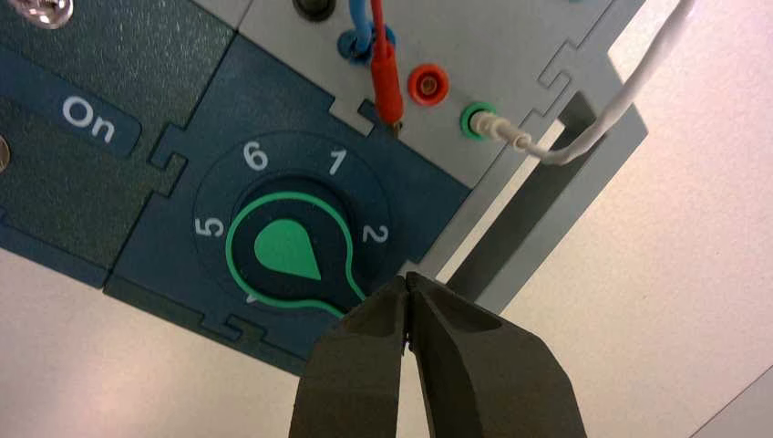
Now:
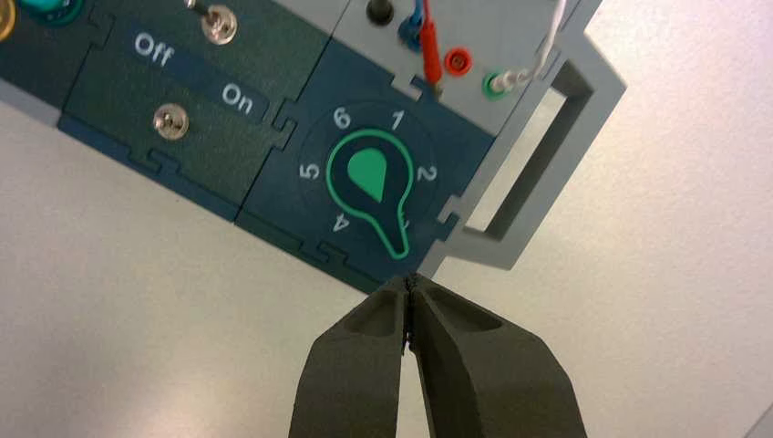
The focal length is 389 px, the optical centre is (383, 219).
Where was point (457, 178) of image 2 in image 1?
[414, 241]
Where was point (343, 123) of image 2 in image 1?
[257, 163]
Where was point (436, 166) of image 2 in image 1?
[387, 225]
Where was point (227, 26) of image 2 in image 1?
[55, 2]
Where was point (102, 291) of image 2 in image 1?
out of view
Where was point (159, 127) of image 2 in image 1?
out of view
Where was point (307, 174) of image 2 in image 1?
[206, 231]
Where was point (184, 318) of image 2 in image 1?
[75, 348]
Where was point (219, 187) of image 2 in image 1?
[73, 244]
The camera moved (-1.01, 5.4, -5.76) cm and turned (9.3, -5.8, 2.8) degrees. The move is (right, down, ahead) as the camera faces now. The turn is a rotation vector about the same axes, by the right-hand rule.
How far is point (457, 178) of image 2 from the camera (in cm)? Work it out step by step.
Match in image 1: (414, 241)
Lens distortion: small
With the camera's turn undone = (414, 241) rotated by (-9.3, 5.8, -2.8) degrees = (458, 304)
Parallax in y = 304 - 178 = 126 px
Pixels from centre = 304 - 219 = 85 px
Depth = (focal length * move down - pixels from centre * move ahead) / parallax = (389 * 5.4 - 85 * (-5.76)) / 126 = (2100.6 - (-489.6)) / 126 = 2590.2 / 126 = 20.6 cm
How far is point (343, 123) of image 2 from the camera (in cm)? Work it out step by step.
Match in image 1: (257, 163)
Lens distortion: small
With the camera's turn undone = (257, 163) rotated by (-9.3, 5.8, -2.8) degrees = (299, 232)
Parallax in y = 232 - 123 = 109 px
Pixels from centre = 232 - 219 = 13 px
Depth = (focal length * move down - pixels from centre * move ahead) / parallax = (389 * 5.4 - 13 * (-5.76)) / 109 = (2100.6 - (-74.88)) / 109 = 2175.48 / 109 = 20.0 cm
